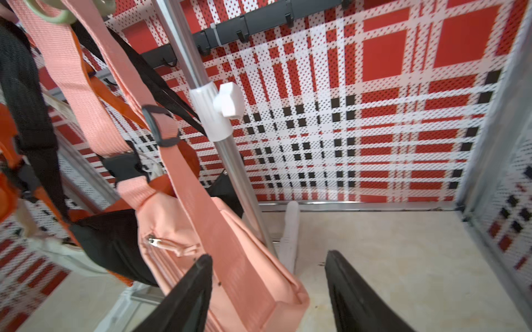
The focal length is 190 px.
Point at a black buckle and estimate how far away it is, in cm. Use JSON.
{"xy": [122, 165], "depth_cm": 25.1}
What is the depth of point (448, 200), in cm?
47.2
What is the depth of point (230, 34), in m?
0.335
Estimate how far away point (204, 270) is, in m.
0.090
